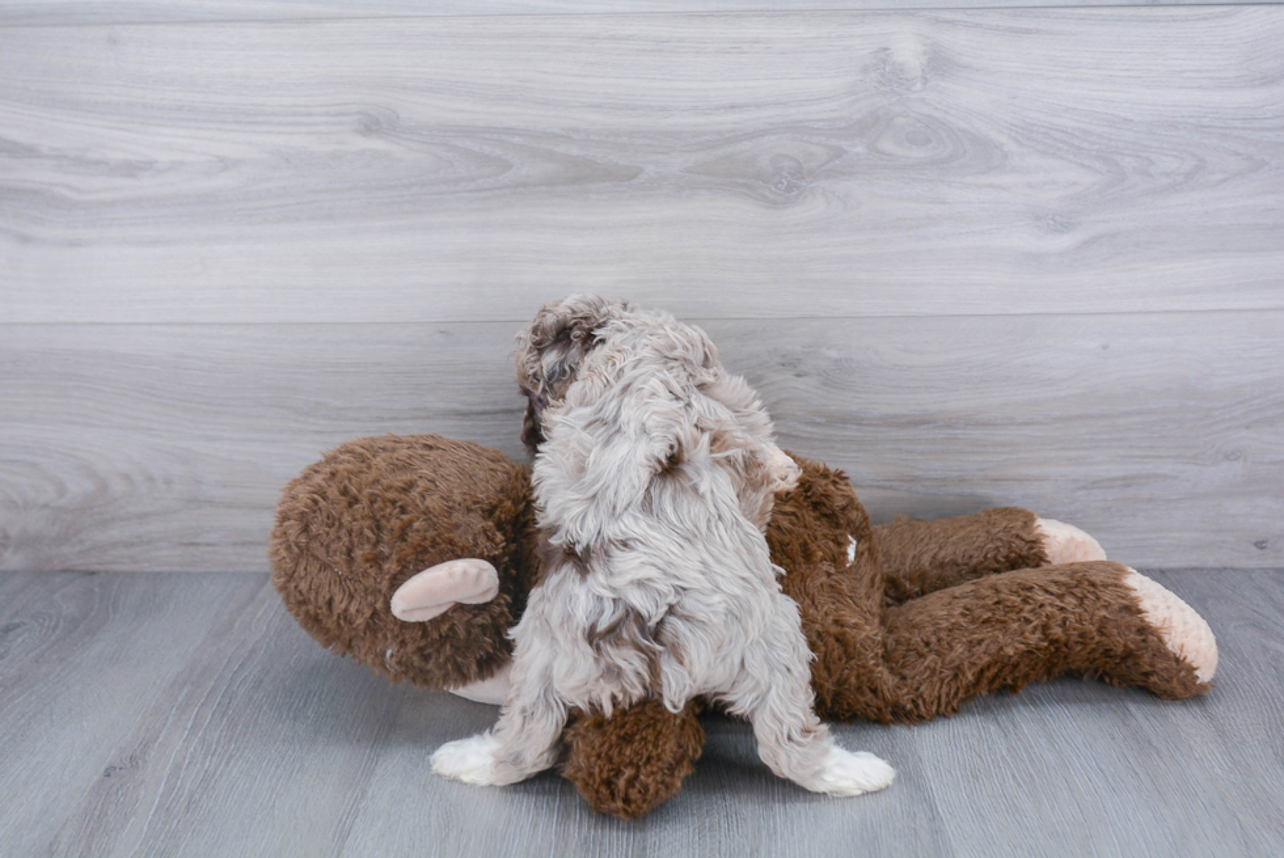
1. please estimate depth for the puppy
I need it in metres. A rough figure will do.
0.77 meters
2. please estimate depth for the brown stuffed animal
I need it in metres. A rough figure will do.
0.90 meters
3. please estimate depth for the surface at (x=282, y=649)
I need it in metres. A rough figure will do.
0.99 meters
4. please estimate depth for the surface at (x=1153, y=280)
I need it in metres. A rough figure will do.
0.99 meters
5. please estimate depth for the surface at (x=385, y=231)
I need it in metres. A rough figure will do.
0.98 meters
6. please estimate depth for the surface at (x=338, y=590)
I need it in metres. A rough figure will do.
0.84 meters
